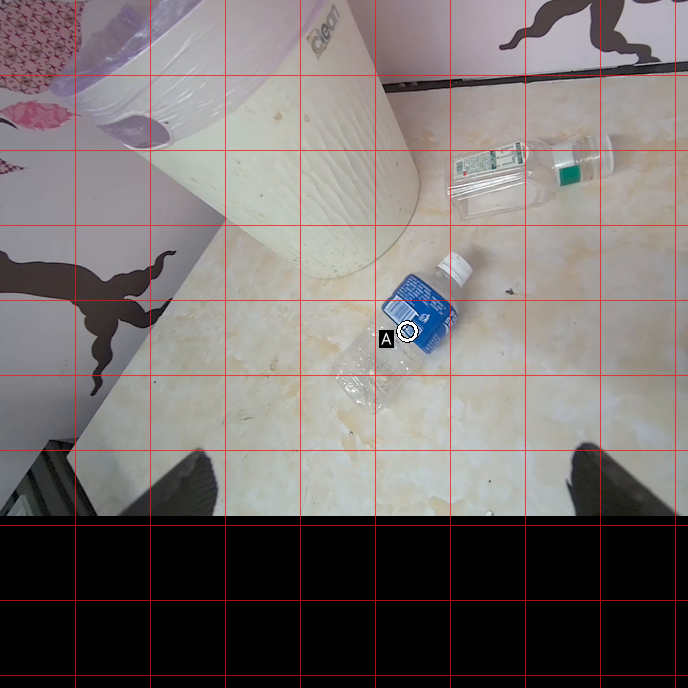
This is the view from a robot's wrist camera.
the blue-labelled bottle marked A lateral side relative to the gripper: Right
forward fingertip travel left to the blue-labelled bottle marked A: 0.20 m
